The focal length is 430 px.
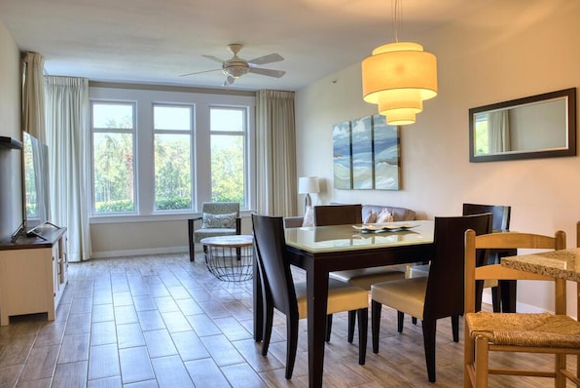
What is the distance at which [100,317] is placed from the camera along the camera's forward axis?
3.72 meters

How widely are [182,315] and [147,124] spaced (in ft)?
13.6

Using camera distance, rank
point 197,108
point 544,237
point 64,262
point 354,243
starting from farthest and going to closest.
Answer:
point 197,108
point 64,262
point 354,243
point 544,237

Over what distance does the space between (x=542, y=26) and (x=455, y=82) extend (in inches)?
37.7

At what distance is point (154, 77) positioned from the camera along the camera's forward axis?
655 centimetres

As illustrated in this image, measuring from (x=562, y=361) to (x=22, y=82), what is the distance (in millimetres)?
5728

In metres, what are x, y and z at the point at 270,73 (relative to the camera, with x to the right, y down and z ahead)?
(-0.24, -1.44, 5.12)

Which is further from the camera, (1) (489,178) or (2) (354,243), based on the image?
(1) (489,178)

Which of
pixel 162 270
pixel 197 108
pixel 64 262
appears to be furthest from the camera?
pixel 197 108

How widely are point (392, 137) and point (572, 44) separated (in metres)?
2.20

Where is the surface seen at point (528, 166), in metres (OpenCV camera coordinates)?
(1.98, -0.23, 3.54)

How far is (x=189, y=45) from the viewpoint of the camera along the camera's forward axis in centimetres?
492

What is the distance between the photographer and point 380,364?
2.68 metres

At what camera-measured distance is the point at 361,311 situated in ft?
8.56

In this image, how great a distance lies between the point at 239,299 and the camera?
419 centimetres

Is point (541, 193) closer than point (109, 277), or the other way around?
point (541, 193)

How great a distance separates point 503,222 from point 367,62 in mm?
1698

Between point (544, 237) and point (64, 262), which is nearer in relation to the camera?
point (544, 237)

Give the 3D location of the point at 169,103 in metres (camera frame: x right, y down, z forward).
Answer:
(-2.00, -1.50, 7.12)

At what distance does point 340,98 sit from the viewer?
624cm

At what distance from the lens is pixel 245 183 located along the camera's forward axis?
7.71 metres

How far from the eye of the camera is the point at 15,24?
4.24 m

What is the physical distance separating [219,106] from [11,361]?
17.7 ft
